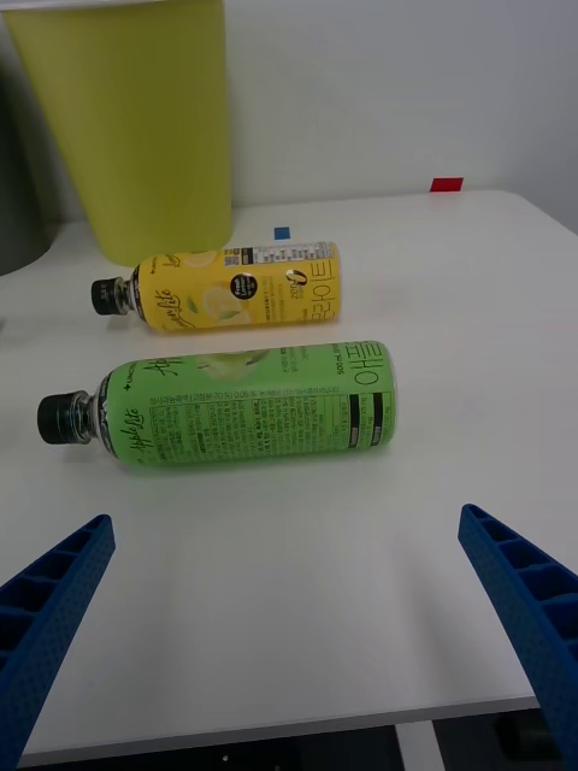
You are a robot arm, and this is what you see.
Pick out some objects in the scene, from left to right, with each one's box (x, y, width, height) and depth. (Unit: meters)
yellow-green bin: [0, 0, 231, 265]; 0.400 m
green bottle: [37, 341, 359, 125]; 0.254 m
yellow bottle: [92, 242, 249, 89]; 0.371 m
blue tape piece: [273, 226, 18, 14]; 0.573 m
red tape piece: [430, 177, 34, 16]; 0.657 m

